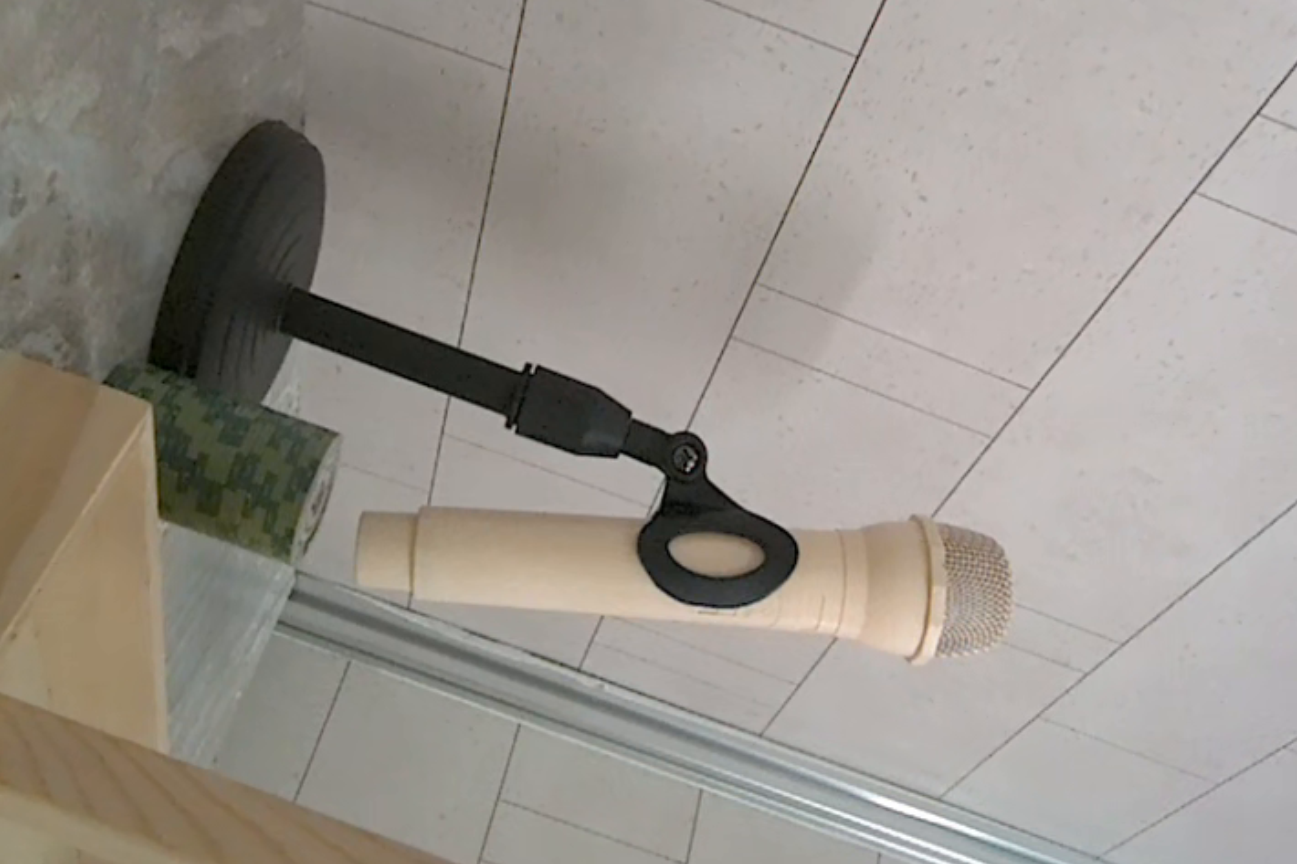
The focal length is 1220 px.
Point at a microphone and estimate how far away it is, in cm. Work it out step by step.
Pixel: (912, 589)
Opposite edges: (356, 579), (1010, 592)
Span in the image = √((1010 - 356)² + (592 - 579)²) = 654 px
Real span ≈ 22.3 cm
Distance = focal length · real span / span in the image = 1220 · 22.3 / 654 = 41.6 cm
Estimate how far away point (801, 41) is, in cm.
44.5
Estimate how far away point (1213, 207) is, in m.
0.45
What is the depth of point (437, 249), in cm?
55.0
